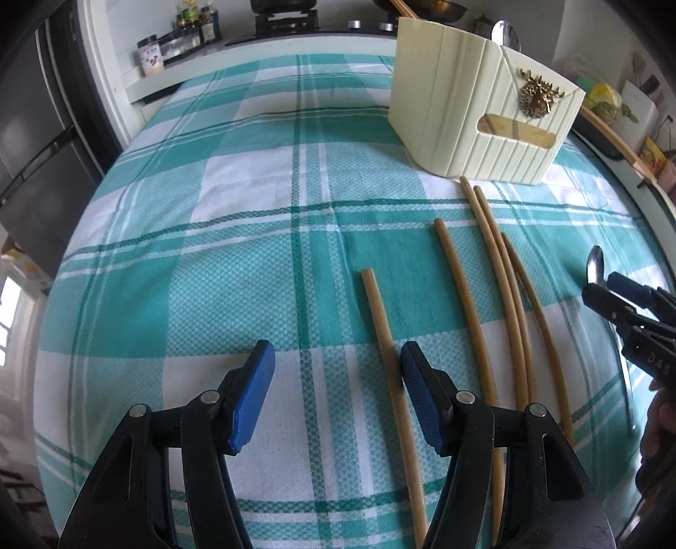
Give me the range from the camera to the chopsticks @ column 464, row 296. Roughly is fine.
Answer:
13 cm
Is the spot at column 427, row 150 or is the spot at column 465, row 271 the farther one from the camera?
Answer:
the spot at column 427, row 150
What's the front-to-back distance from the spot at column 206, row 287 to the spot at column 374, row 162, relative to the camera? Roughly is fine.
Answer:
6 cm
Need the farther of the spot at column 244, row 360 and the spot at column 222, row 222 from the camera.
Answer:
the spot at column 222, row 222
I want to know how far the spot at column 202, row 202 is from the camera. Roughly is fine.
Answer:
18 cm
Give an estimate of the distance between the chopsticks @ column 464, row 296 and the spot at column 465, row 271. Roughly is fine.
Answer:
2 cm
